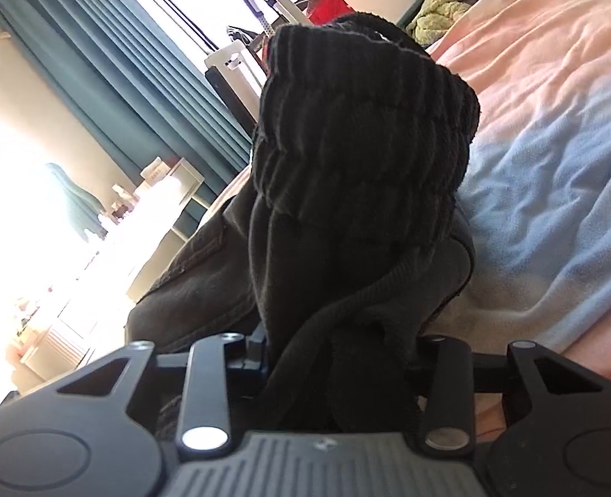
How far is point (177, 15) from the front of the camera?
5.968 ft

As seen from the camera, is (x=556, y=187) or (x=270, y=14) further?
(x=270, y=14)

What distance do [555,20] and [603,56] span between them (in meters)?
0.118

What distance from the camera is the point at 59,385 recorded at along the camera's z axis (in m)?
0.069

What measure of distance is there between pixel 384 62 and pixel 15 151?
84.97 inches

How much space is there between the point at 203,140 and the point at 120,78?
56.2 centimetres

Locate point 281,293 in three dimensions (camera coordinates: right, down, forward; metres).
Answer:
(-0.006, 0.011, 0.104)

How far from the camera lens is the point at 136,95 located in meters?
1.897

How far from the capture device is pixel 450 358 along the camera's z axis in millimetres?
86

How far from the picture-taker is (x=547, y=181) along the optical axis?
0.247 metres

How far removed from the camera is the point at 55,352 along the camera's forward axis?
1.142 m

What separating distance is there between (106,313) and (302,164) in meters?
1.431

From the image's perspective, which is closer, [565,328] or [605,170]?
[565,328]

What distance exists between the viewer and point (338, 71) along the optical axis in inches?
3.50

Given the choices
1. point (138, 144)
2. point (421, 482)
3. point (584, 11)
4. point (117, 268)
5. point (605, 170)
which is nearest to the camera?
point (421, 482)

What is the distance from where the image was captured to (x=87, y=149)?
79.11 inches

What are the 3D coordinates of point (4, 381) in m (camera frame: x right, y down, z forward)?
(-1.158, 0.527, 1.226)

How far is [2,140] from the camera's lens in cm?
159.1

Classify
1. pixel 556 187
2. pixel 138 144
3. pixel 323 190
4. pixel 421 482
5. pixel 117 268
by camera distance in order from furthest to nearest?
pixel 138 144, pixel 117 268, pixel 556 187, pixel 323 190, pixel 421 482

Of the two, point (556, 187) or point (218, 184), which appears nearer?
point (556, 187)

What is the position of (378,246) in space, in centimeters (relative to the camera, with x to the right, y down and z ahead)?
(1.8, 0.0, 9.9)

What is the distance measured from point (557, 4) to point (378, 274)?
1.678 feet
